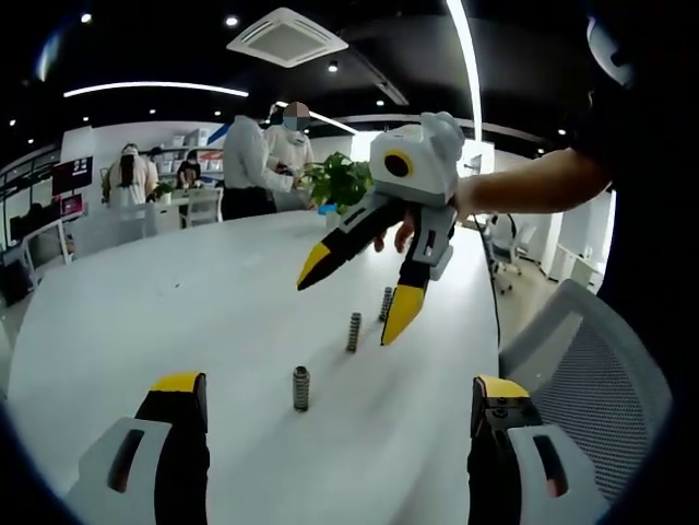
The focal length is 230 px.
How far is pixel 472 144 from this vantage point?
12.603ft

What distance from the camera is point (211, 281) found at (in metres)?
0.44

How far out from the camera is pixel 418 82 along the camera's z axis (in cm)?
286.3

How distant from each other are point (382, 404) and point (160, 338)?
316 mm

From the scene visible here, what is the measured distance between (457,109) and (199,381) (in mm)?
5325

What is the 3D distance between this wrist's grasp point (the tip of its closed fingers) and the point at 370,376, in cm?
15.7

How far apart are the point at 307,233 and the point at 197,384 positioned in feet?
2.80

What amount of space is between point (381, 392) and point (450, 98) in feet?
16.33

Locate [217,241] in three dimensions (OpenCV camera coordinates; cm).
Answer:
(-44.6, -11.2, 72.1)

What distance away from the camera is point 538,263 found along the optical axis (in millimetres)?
3683

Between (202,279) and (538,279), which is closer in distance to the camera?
(202,279)

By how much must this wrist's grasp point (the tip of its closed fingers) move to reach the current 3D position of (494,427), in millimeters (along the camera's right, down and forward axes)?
(50, -3, -59)

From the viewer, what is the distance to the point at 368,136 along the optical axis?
5149 mm

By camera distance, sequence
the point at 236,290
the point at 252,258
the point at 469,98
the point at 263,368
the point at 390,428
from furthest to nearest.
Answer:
the point at 469,98 → the point at 252,258 → the point at 236,290 → the point at 263,368 → the point at 390,428

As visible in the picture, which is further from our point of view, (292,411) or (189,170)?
(189,170)

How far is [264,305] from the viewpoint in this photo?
0.38 metres

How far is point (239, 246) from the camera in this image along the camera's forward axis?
0.68m

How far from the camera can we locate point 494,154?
3.68 metres

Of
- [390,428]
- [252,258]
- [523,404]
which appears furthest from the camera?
[252,258]

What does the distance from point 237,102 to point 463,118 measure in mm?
4890

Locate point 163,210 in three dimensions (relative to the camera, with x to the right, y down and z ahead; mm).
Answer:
(-1972, -679, 1876)

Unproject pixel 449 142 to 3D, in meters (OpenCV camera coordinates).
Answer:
(0.089, -0.111, 0.160)

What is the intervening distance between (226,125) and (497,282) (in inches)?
233.83

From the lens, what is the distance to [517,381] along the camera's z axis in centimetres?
23.4

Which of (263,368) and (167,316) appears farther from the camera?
(167,316)

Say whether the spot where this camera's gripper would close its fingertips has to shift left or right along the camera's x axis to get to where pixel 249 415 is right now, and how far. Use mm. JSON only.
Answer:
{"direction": "left", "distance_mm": 98}

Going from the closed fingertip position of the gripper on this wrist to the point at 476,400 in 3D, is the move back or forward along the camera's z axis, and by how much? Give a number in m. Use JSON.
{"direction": "back", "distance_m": 0.032}
